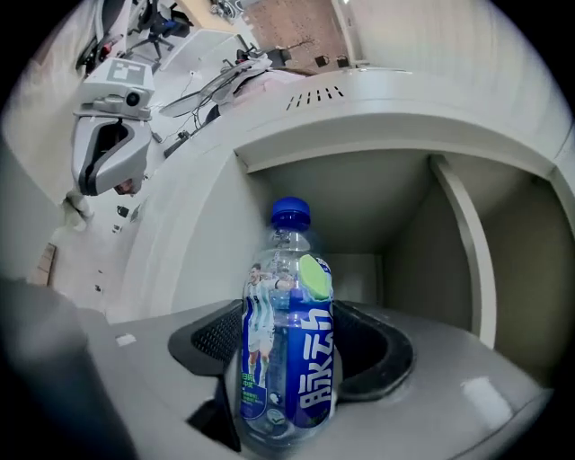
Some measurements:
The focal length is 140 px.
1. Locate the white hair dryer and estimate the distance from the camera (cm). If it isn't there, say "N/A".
N/A
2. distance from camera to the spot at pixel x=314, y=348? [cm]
7.5 centimeters
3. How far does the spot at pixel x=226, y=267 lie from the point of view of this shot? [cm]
9.9 centimeters
